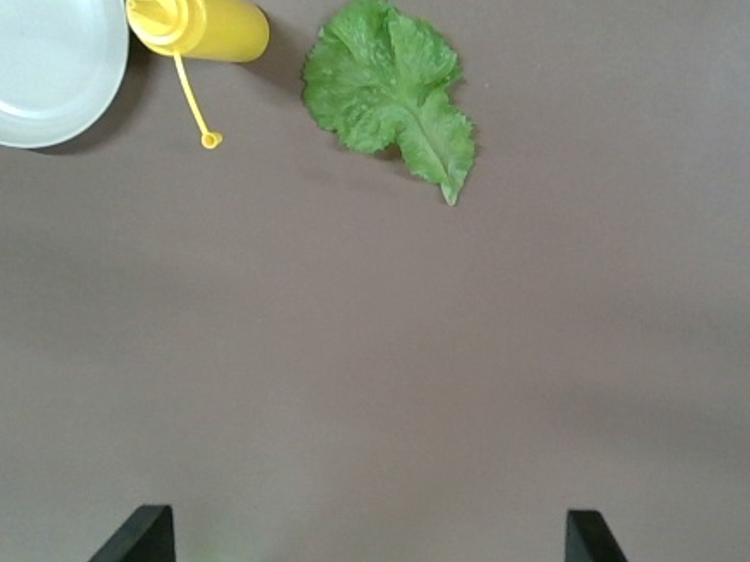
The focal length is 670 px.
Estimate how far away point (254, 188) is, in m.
0.57
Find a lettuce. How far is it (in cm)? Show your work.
Position in the image: (387, 88)
Edge pixels: (314, 45), (473, 132)
Apparent span = sqrt((473 - 314)^2 + (132 - 45)^2) = 181 px
Physical span ≈ 14.3 cm
Distance = focal length * physical span / apparent span = 670 * 14.3 / 181 = 52.9 cm
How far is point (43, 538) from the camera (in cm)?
69.4
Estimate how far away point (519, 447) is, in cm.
61.6
